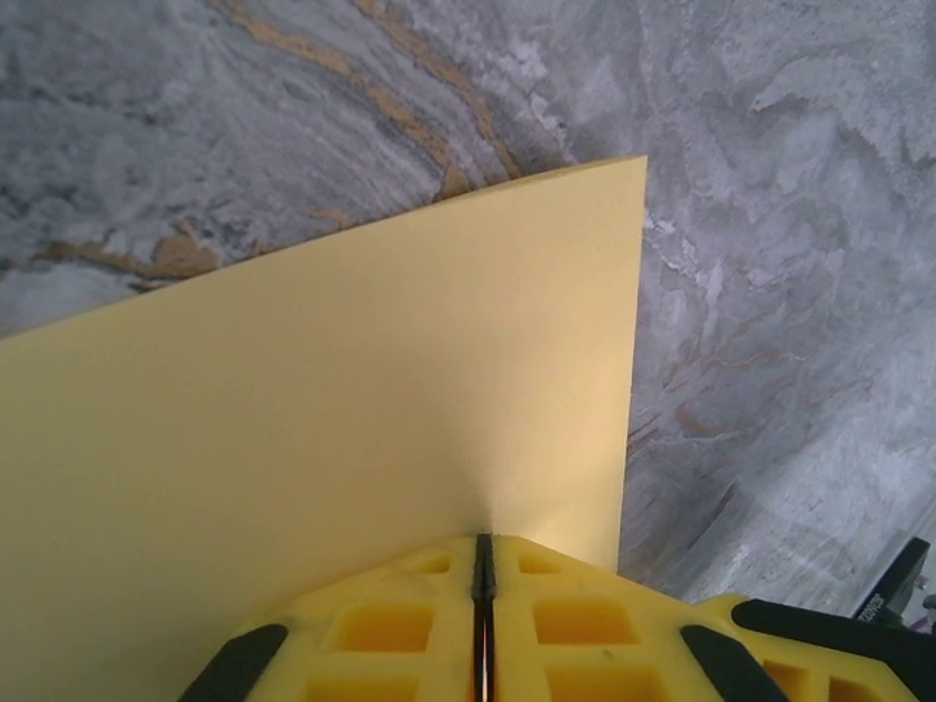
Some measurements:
**Question:** Would you say the paper at (236, 438) is left or right of the gripper?
**Answer:** left

**Question:** Estimate depth: the paper at (236, 438). In mm, please. Digits only.
**Answer:** 62

